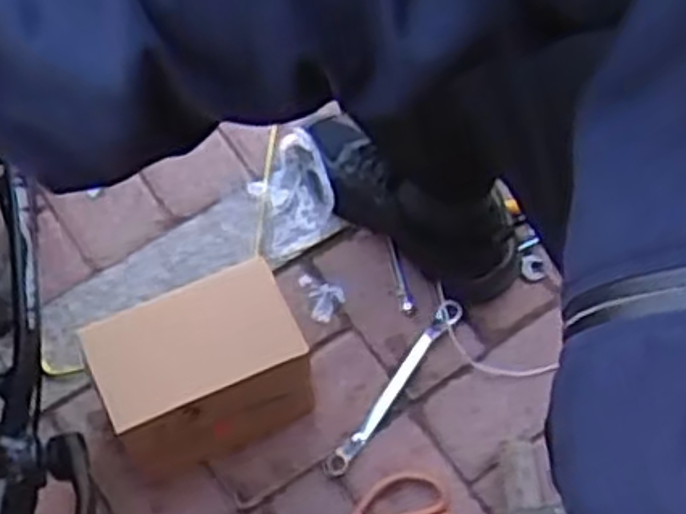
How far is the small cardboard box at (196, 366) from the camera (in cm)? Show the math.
Edge pixels: (103, 408), (301, 329)
Actual size parallel to the image plane ~ 19.5 cm
Size in pixels = sqrt((301 - 103)**2 + (408 - 329)**2) = 213 px
Focal length ~ 1000 px
Distance from the camera = focal length * actual size / size in pixels = 1000 * 19.5 / 213 = 91.5 cm
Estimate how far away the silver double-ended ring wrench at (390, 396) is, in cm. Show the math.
Edge pixels: (457, 302), (328, 475)
Actual size parallel to the image plane ~ 21.5 cm
Size in pixels = sqrt((457 - 328)**2 + (475 - 302)**2) = 216 px
Distance from the camera = focal length * actual size / size in pixels = 1000 * 21.5 / 216 = 99.5 cm
